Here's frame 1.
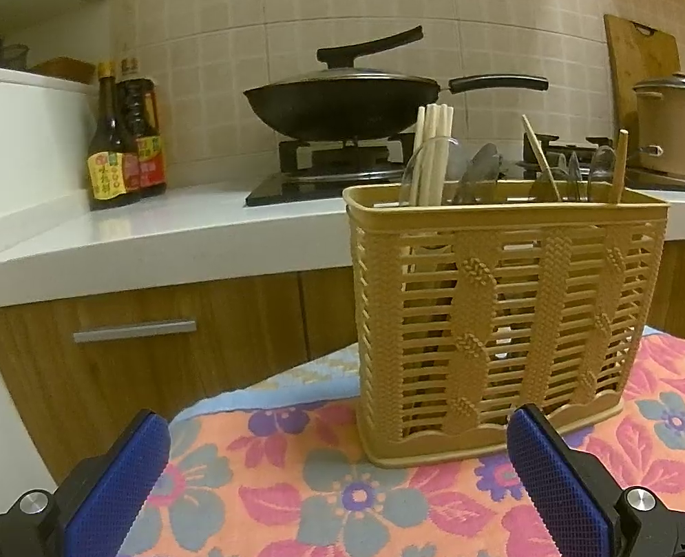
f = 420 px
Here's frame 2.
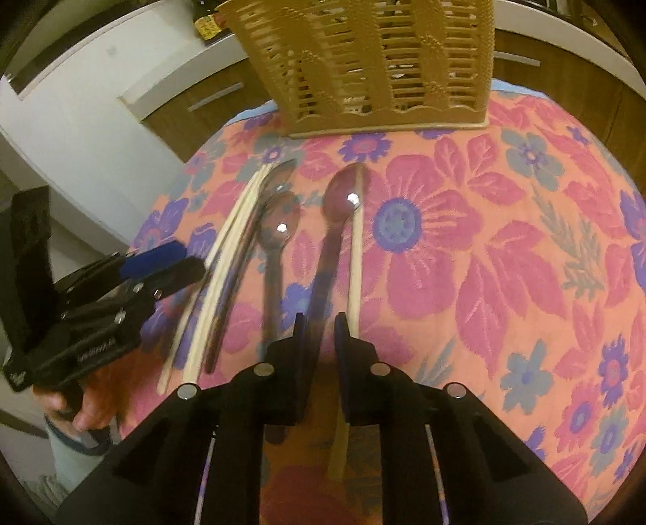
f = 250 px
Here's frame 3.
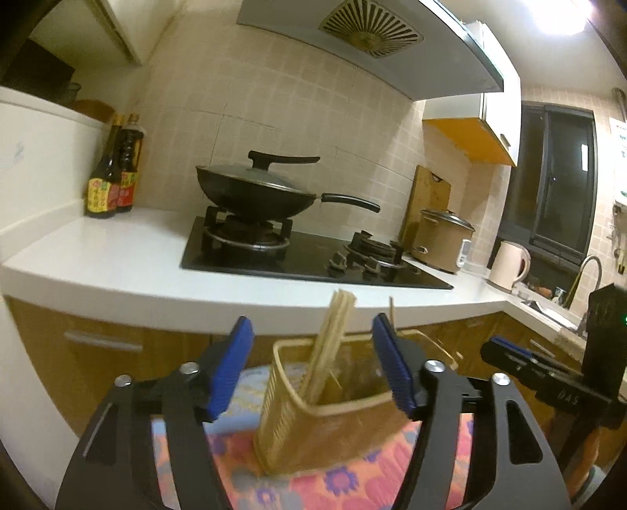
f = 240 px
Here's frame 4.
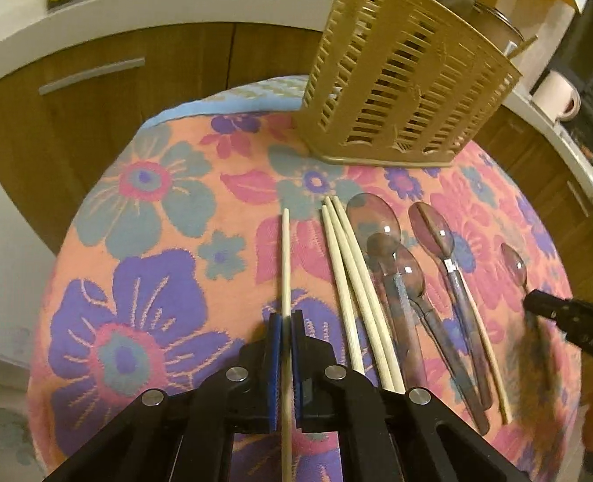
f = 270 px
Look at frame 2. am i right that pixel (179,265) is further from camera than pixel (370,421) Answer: Yes
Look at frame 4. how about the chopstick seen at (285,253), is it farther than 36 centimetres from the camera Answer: No
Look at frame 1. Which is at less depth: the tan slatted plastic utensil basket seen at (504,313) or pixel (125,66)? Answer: The tan slatted plastic utensil basket seen at (504,313)
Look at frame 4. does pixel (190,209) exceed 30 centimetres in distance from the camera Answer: No
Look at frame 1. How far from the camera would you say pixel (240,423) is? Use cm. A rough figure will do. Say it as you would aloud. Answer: Twenty-six centimetres
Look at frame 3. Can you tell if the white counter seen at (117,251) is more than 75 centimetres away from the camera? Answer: No
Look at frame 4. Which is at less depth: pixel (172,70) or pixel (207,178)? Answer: Pixel (207,178)
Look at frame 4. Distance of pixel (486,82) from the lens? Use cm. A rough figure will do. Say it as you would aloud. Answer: Fifteen centimetres
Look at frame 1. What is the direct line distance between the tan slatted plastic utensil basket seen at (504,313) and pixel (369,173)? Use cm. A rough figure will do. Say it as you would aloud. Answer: Forty-two centimetres
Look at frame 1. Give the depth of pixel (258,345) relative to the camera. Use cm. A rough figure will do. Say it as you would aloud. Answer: Forty-two centimetres
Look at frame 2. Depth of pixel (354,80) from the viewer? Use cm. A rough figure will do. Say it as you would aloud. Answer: Fourteen centimetres
